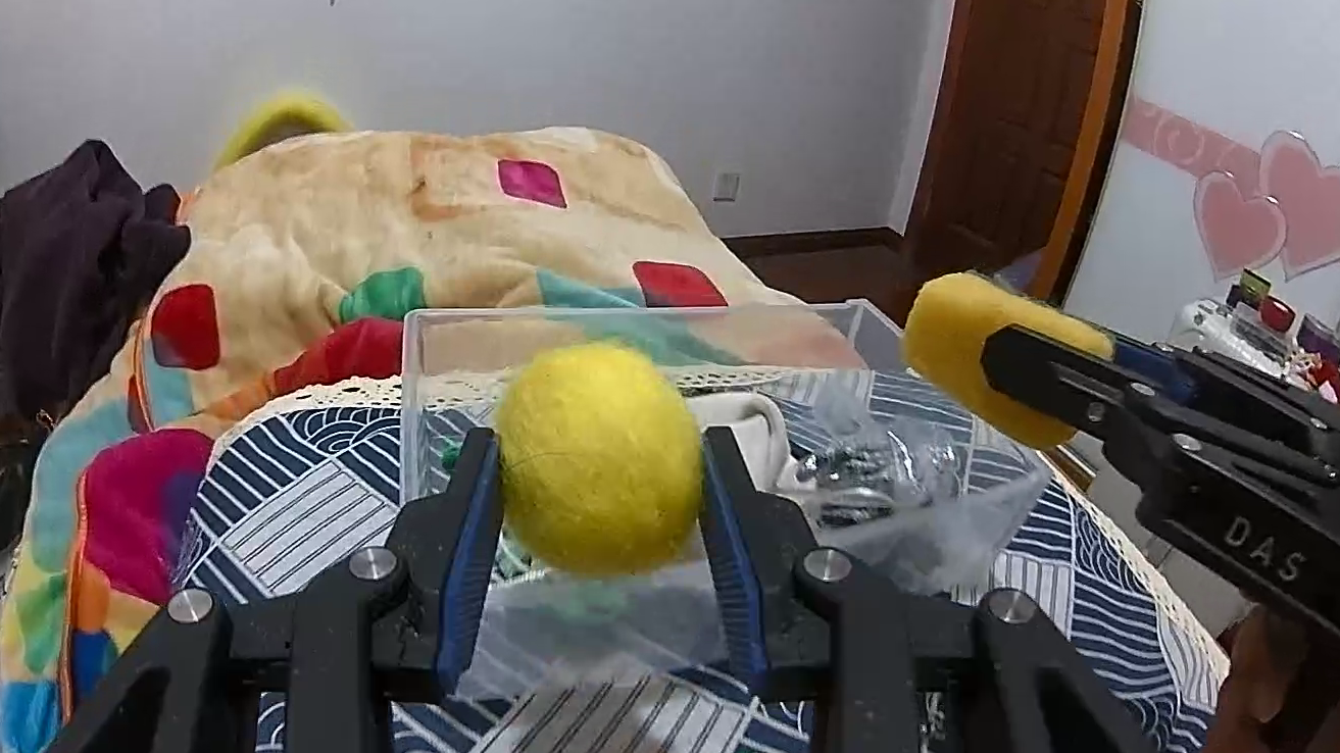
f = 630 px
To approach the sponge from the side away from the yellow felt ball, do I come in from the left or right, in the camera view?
right
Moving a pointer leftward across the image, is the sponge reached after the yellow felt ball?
no
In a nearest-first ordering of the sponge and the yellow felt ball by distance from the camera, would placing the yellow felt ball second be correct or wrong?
wrong
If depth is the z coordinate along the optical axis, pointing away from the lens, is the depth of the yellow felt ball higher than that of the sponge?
no
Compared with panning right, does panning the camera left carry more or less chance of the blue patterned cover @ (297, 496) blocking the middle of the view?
more
